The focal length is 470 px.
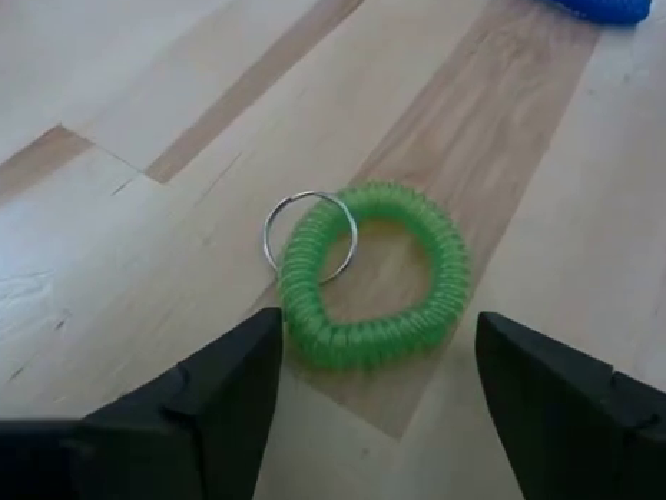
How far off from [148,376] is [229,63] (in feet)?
0.367

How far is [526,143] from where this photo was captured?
0.152m

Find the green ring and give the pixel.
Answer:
(373, 278)

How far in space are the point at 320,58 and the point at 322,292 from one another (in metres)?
0.095

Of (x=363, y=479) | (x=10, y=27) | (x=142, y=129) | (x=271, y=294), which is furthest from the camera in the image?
(x=10, y=27)

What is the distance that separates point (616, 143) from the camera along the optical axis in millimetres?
155

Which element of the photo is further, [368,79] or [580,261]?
[368,79]

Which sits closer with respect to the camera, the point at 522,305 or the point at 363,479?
the point at 363,479

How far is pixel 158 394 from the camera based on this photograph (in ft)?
0.219

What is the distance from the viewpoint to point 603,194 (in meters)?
0.142

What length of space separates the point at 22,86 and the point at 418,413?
159 millimetres

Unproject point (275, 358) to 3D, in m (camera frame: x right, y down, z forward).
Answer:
(-0.012, 0.023, 0.101)

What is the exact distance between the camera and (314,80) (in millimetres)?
163

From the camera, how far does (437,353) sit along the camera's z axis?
112 millimetres

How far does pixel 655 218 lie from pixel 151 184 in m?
0.150

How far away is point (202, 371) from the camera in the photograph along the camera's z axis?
0.244ft

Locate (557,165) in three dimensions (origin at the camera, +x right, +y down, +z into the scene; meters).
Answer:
(0.072, -0.027, 0.148)

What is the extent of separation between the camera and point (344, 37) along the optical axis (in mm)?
177
